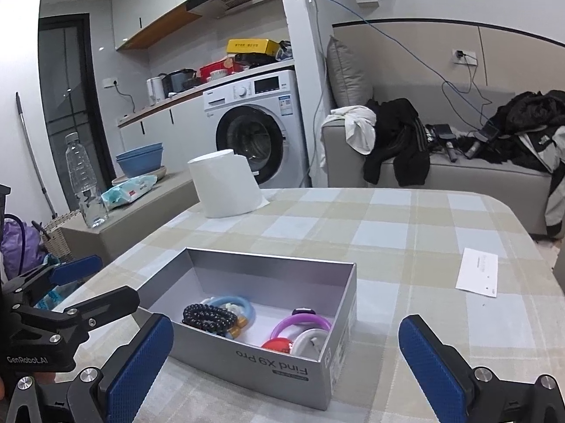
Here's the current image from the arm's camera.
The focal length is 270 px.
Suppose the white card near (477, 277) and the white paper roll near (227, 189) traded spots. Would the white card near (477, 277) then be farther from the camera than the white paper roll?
Yes.
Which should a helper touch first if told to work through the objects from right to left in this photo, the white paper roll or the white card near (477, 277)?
The white card.
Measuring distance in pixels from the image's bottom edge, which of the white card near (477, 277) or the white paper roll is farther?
The white paper roll.
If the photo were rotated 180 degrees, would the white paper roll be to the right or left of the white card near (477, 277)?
Right.
